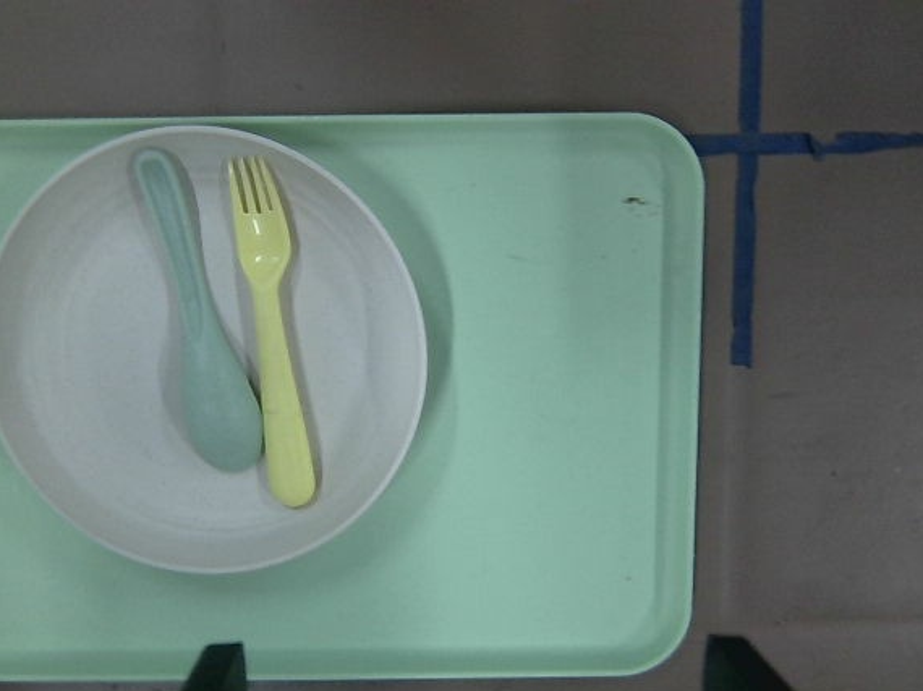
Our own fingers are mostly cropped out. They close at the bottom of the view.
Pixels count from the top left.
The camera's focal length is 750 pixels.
From the hand's current position, the plate at <78, 316> is to the left.
The fingertips would come level with the fork at <258, 209> after a forward move of one hundred sixty-one millimetres.
Along the tool axis, the plate at <78, 316> sits beyond the tool tip by one hundred seventy-one millimetres.
To land the fingertips on the grey-green spoon at <222, 411>, translate the gripper ninety-eight millimetres to the left, thirty-two millimetres up and one hundred seventy-seven millimetres forward.
